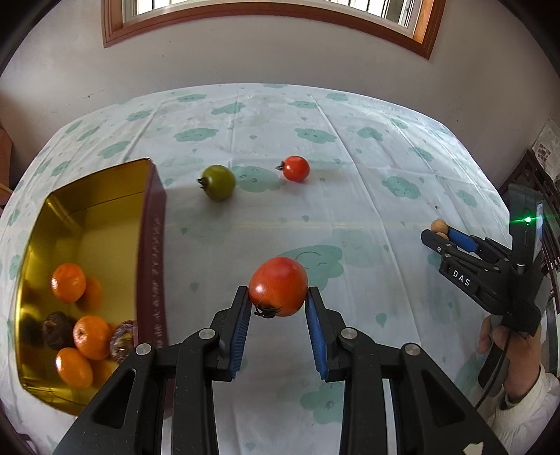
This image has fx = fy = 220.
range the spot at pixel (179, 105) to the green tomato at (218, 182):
306 mm
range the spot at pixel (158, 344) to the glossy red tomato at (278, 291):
97 mm
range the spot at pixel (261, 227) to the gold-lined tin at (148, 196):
110 mm
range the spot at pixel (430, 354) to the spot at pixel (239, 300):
191 mm
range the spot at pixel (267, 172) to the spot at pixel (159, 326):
201 mm
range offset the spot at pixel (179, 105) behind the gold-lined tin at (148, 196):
194 mm
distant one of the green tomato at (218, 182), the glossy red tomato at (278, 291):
the green tomato
